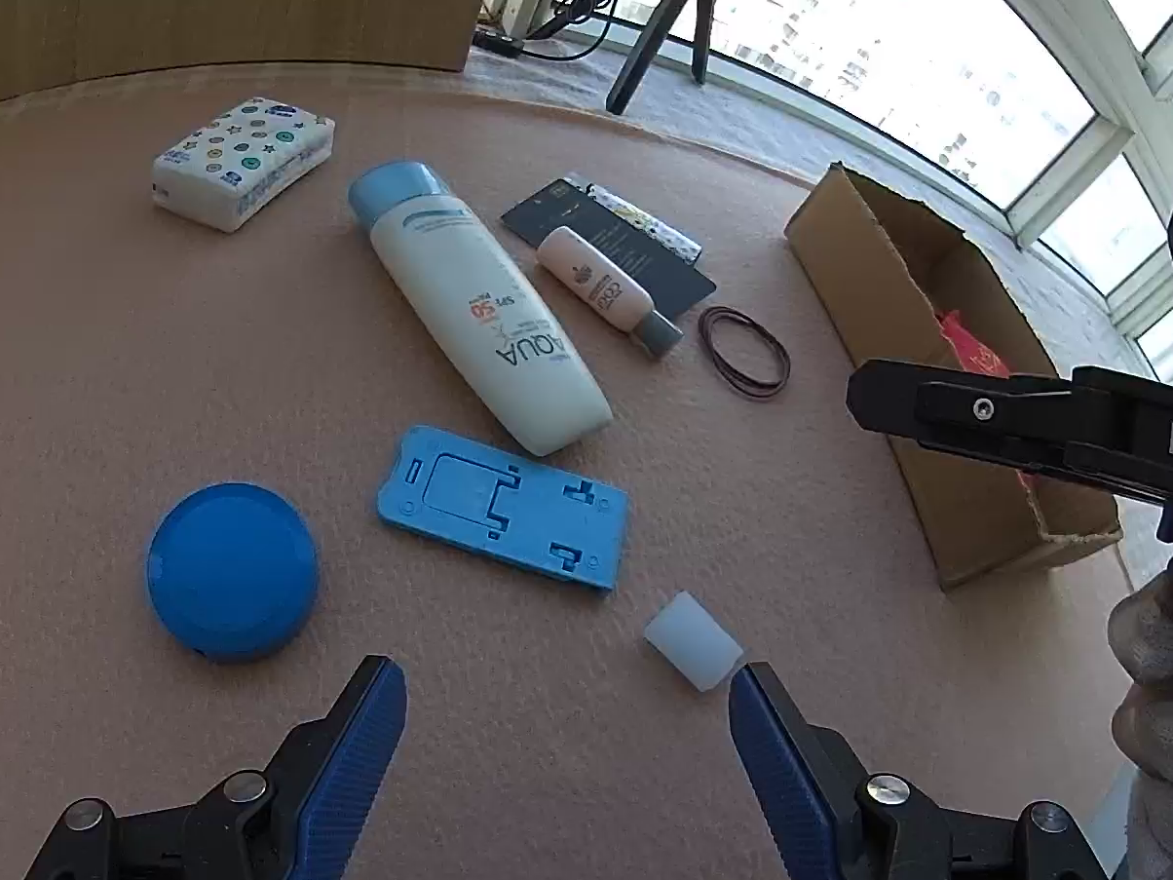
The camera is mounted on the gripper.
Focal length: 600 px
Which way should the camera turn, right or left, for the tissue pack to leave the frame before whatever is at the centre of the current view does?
right
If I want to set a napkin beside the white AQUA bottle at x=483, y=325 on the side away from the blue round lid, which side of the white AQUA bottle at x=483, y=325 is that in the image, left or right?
right
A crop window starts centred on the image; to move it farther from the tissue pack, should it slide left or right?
right
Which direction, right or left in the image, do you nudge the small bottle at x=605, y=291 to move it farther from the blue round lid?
right
